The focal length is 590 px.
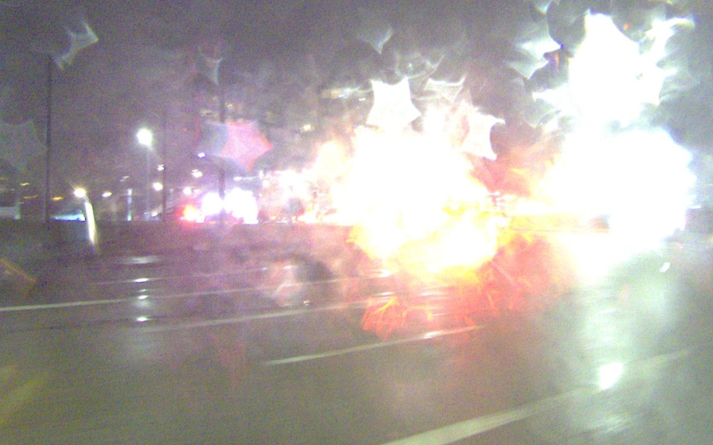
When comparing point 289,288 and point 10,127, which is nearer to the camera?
point 289,288

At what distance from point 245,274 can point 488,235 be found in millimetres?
22696

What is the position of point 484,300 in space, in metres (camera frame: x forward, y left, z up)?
(8.97, -1.90, -1.11)

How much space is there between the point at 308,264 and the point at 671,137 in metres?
28.7

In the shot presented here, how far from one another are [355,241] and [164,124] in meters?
33.0

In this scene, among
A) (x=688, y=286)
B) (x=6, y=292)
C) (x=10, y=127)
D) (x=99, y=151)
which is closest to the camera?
(x=6, y=292)

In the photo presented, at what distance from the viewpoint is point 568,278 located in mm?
11669

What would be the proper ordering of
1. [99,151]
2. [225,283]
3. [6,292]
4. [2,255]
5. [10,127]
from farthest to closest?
[99,151] → [10,127] → [2,255] → [225,283] → [6,292]

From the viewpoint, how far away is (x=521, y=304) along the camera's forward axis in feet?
28.2

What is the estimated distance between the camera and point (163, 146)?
46834 millimetres

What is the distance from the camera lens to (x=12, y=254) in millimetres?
13749

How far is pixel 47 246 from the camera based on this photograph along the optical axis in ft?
52.1

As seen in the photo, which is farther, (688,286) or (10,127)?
(10,127)

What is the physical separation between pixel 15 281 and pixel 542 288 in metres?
8.89

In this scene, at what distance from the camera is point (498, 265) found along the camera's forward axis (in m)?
13.5

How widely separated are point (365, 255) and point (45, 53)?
23338 millimetres

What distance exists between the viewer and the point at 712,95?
27713mm

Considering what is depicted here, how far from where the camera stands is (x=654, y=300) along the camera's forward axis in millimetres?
9156

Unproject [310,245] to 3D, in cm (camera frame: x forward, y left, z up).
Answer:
(1739, 135, -65)

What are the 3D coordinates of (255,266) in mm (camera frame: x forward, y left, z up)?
(12710, 2173, -908)

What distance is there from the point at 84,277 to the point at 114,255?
3.08 metres

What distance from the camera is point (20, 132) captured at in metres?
66.7

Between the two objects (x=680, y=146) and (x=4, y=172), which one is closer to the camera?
(x=680, y=146)
